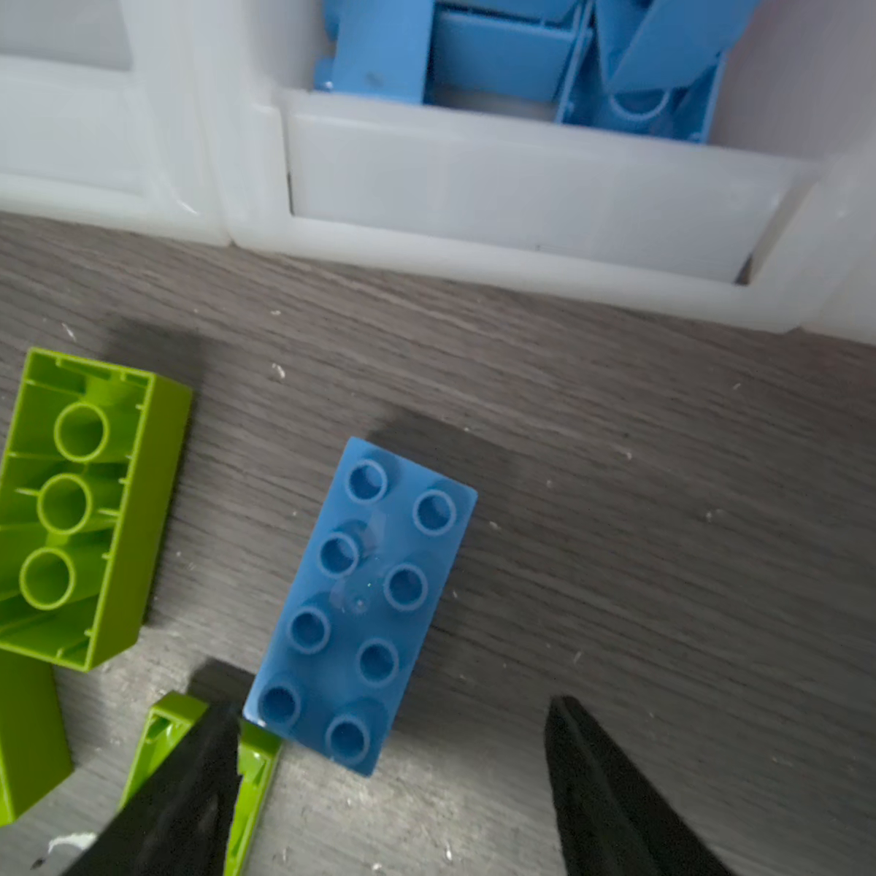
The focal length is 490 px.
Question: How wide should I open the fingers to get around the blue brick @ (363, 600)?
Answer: 0.031 m

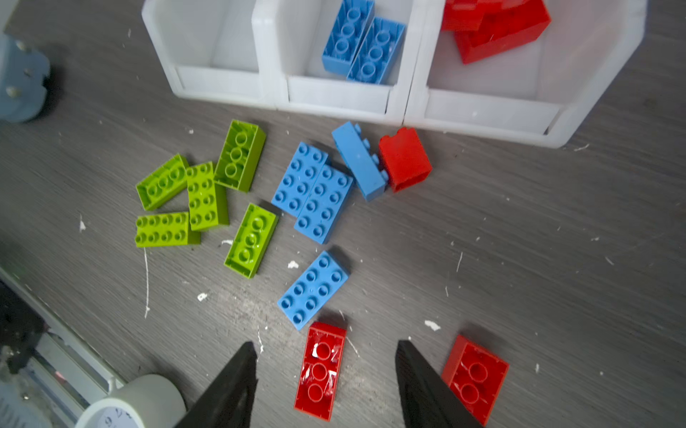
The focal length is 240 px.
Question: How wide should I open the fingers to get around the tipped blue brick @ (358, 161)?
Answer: 0.022 m

